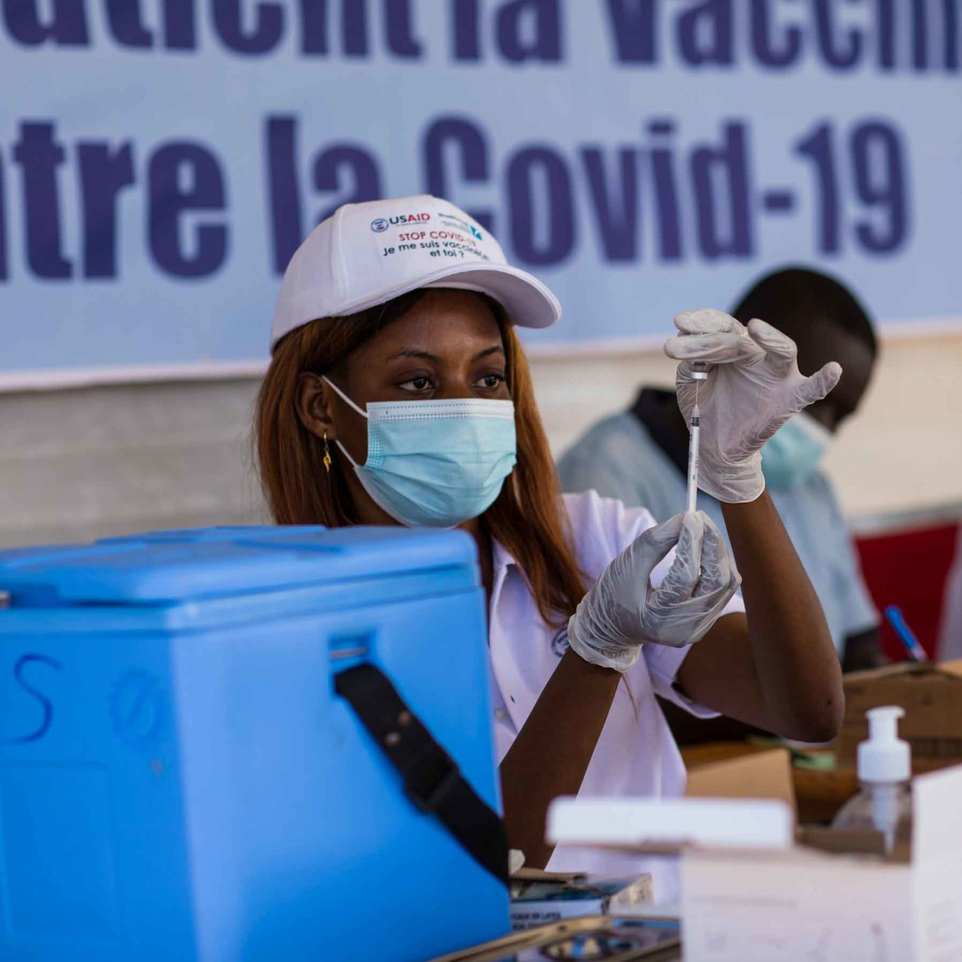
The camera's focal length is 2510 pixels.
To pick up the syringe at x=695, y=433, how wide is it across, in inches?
0.4 in
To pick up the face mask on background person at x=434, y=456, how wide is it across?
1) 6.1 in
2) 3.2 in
1) 6.1 in
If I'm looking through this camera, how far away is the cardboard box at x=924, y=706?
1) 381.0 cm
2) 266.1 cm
2) 266.1 cm
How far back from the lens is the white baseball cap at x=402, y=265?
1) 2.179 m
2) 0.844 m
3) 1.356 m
1) 2.179 m
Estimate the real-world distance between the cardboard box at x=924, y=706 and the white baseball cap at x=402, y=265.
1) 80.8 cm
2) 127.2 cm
1) 80.8 cm
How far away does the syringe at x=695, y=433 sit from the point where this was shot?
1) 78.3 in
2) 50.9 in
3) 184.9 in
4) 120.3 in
1) 78.3 in
